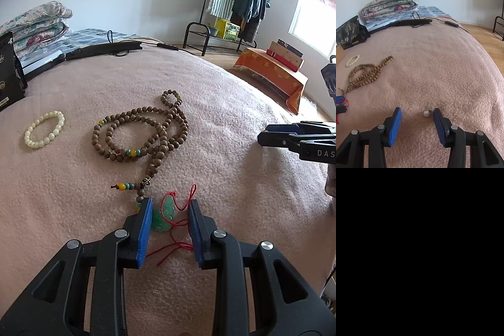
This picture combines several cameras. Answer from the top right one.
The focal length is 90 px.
In the depth comparison of the spot at 385,44 and the pearl earring at 426,113, the closer one is the pearl earring at 426,113.
With the spot at 365,72 set to zero depth, the spot at 366,58 sits at 55 mm.
Of the spot at 478,65 and the spot at 405,36, the lower depth value goes to the spot at 478,65.
